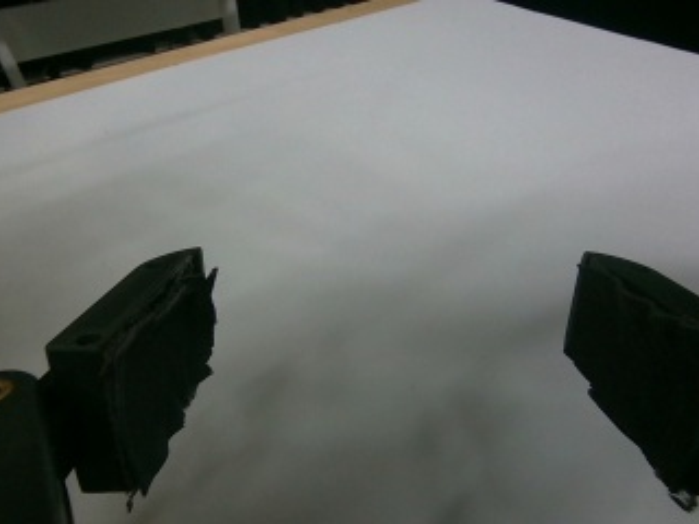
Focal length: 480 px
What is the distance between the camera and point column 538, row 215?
282 mm or so.
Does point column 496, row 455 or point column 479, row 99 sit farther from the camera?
Point column 479, row 99, I'd say.
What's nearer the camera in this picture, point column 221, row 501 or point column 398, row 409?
Point column 221, row 501 is in front.
